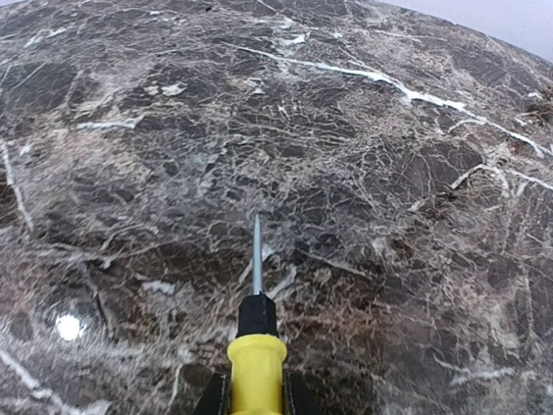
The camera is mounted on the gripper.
Between the yellow screwdriver at (256, 368) and the desk at (392, 226), the nearer to the camera turns out to be the yellow screwdriver.
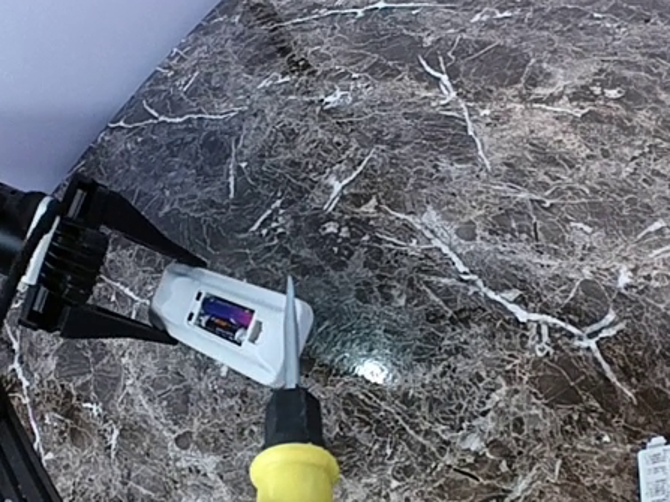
Between the yellow stick at (294, 489) and the point at (113, 468), the nearer to the camera turns out to be the yellow stick at (294, 489).
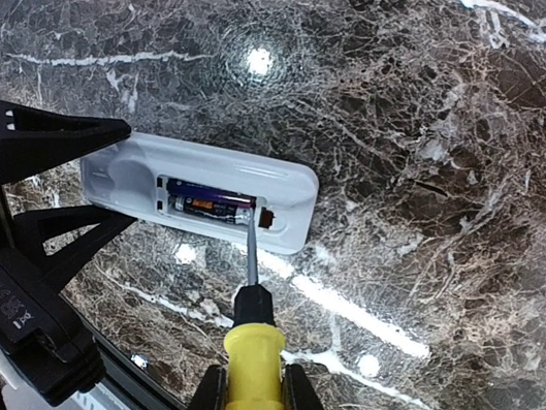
Between the point at (246, 13) and the yellow-handled screwdriver at (252, 375), the nearer to the camera turns out to be the yellow-handled screwdriver at (252, 375).
